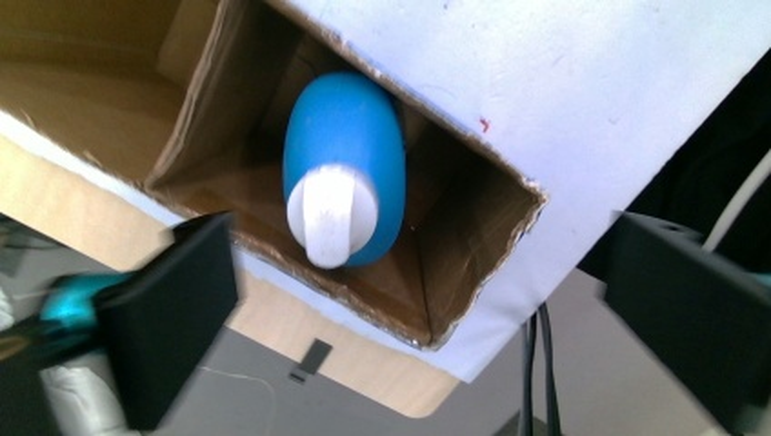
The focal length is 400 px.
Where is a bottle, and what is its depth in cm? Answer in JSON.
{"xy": [346, 168], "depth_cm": 14.4}
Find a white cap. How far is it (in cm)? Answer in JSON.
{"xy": [331, 215], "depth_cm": 13.3}
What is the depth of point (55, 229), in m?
0.385
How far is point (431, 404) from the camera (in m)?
0.443
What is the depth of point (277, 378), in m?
1.240
